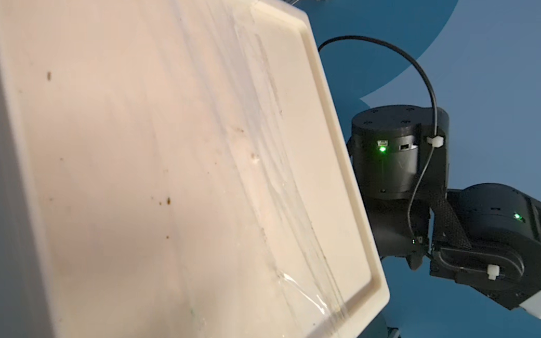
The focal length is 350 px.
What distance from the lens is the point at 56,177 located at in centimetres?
8.3

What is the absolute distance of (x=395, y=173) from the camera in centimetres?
29.3

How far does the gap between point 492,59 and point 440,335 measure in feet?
1.543

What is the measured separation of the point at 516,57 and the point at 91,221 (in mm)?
704

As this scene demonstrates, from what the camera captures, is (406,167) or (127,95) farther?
(406,167)

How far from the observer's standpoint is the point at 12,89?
7.8cm

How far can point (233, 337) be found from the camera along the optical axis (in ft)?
0.381

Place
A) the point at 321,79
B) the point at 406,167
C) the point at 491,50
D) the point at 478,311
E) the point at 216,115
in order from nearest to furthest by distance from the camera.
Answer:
the point at 216,115 < the point at 321,79 < the point at 406,167 < the point at 491,50 < the point at 478,311

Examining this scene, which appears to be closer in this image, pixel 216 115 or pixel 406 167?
pixel 216 115

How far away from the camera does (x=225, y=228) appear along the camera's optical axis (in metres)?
0.128

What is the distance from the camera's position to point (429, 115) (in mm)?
293

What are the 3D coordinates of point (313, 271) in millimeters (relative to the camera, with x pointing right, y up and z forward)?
(17, -44, 166)

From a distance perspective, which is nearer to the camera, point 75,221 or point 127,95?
point 75,221

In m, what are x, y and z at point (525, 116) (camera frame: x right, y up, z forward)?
(0.379, 0.075, 0.639)

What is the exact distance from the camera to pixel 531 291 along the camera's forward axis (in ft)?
0.962

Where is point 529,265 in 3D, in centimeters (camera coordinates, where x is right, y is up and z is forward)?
(17.6, -6.4, 29.0)

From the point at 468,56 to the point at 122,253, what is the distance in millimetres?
694

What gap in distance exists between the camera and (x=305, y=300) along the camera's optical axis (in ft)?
0.507

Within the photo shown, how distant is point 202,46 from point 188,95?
0.085 feet

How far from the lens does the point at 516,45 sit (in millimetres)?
630

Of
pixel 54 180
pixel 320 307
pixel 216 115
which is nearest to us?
pixel 54 180
